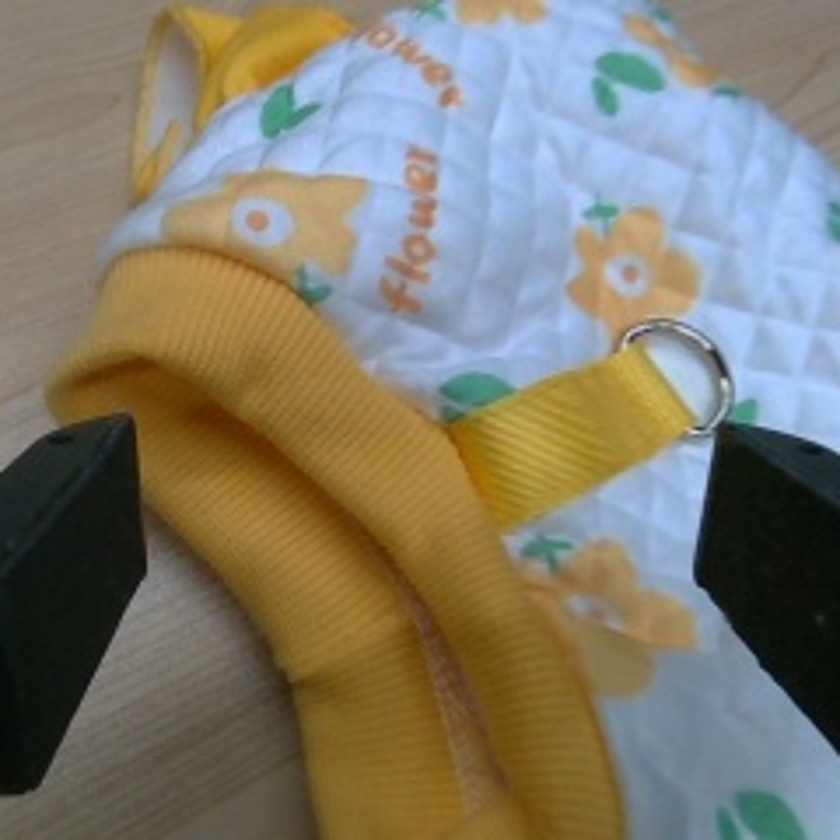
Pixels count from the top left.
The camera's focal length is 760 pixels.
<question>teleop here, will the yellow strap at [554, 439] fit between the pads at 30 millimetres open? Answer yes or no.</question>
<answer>Yes.</answer>
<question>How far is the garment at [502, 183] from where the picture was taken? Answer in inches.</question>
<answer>Estimated at 5.4 inches.</answer>
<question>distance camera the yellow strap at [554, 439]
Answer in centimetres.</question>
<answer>I'd estimate 12.0 centimetres.</answer>
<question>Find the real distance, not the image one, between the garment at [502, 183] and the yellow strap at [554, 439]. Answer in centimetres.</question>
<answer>That's roughly 4.8 centimetres.</answer>
